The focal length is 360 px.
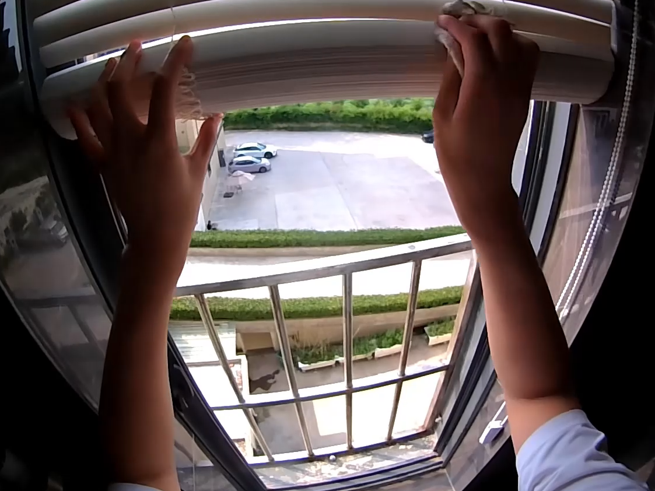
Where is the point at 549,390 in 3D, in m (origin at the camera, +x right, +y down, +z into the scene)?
(0.241, 0.169, 0.318)

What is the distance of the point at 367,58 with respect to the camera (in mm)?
261

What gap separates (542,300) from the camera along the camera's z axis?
297 mm

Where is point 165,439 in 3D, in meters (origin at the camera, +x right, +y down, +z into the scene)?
(-0.175, 0.216, 0.320)

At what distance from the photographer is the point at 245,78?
0.27 meters

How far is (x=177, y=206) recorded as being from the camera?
26.5 centimetres

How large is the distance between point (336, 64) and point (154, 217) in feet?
0.63

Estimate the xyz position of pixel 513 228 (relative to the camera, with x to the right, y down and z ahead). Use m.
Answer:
(0.154, -0.011, 0.270)

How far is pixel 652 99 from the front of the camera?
0.24m

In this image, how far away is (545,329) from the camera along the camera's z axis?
0.30m

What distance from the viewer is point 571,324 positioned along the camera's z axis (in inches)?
17.40

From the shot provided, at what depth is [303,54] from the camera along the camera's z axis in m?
0.26

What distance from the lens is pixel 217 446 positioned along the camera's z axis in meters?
0.69
